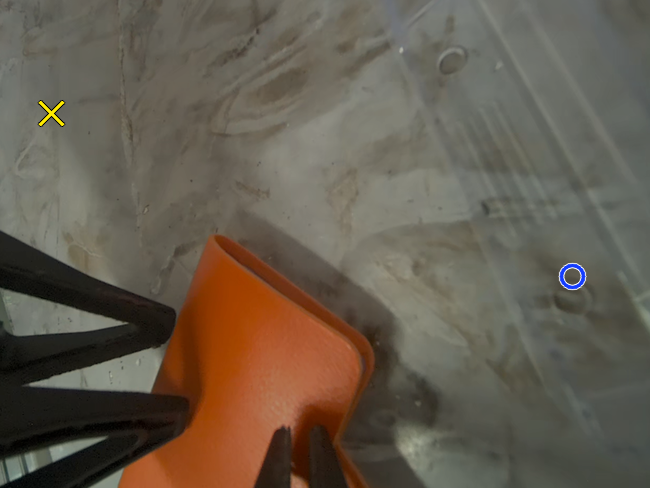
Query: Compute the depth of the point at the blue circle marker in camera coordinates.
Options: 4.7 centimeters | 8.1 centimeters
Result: 8.1 centimeters
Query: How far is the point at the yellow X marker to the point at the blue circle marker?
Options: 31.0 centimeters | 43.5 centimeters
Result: 31.0 centimeters
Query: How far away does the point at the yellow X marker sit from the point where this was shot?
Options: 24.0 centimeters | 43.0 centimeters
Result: 24.0 centimeters
